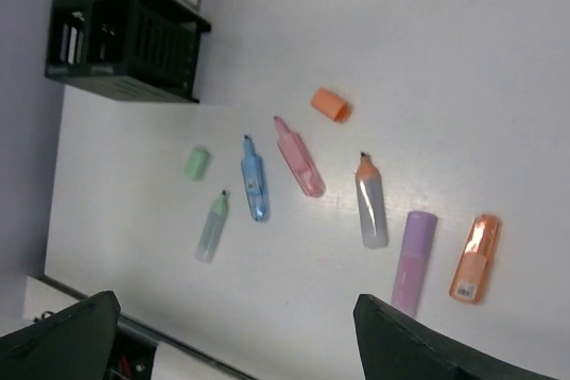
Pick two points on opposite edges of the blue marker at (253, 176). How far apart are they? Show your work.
True span ≈ 11.4 cm
Edge pixels: (247, 135), (261, 221)
Span in the image = √((261 − 247)² + (221 − 135)²) = 87 px
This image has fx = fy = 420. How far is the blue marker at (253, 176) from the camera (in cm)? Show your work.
Depth = focal length × true span / span in the image = 420 × 11.4 / 87 = 55.0 cm
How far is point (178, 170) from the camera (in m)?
0.617
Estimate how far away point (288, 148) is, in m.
0.500
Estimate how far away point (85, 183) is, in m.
0.754
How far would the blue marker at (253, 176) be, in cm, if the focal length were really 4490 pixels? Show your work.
Depth = focal length × true span / span in the image = 4490 × 11.4 / 87 = 588.3 cm
